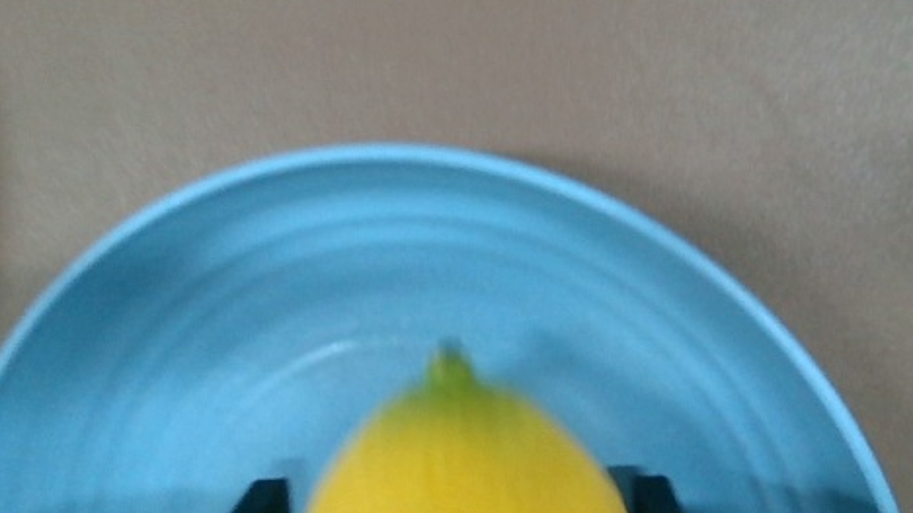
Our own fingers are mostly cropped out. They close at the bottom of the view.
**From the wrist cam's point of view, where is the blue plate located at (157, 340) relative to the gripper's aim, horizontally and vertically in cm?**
left: 6.8, up: 3.4

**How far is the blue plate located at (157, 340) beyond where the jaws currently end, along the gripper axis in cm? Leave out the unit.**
0.8

